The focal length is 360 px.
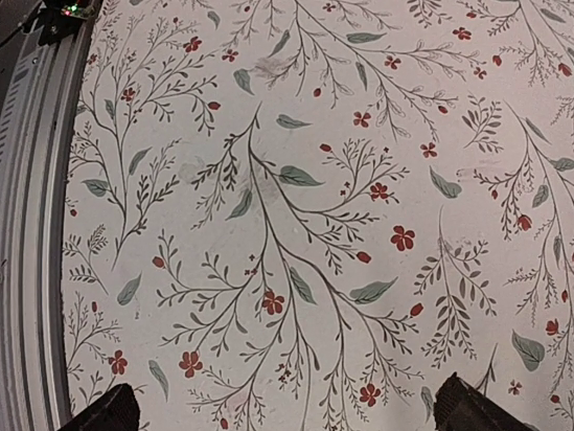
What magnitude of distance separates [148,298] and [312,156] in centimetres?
15.8

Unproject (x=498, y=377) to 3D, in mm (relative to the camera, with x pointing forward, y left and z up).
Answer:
(191, -140, -106)

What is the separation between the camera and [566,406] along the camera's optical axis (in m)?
0.173

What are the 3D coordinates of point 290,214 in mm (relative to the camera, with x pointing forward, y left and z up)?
(244, -2, 0)

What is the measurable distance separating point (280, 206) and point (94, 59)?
0.280 meters

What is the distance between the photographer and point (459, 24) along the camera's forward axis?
0.267 meters

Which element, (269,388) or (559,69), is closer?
(269,388)

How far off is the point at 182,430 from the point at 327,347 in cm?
12.1

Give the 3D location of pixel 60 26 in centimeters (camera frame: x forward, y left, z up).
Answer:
(35.0, 29.0, 24.5)

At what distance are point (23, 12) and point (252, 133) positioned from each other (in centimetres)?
50.9

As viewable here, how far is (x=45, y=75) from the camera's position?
1.116ft

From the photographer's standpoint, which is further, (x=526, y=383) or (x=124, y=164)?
(x=124, y=164)

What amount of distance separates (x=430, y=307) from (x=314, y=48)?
22.3 centimetres

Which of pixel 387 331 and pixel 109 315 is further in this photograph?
pixel 109 315

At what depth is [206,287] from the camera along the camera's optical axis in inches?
9.45

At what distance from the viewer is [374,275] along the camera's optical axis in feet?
0.735

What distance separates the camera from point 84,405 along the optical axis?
0.229 meters

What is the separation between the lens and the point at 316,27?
288 millimetres

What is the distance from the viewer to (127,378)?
230mm

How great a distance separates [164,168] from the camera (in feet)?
0.891

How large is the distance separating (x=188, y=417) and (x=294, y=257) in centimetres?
13.7
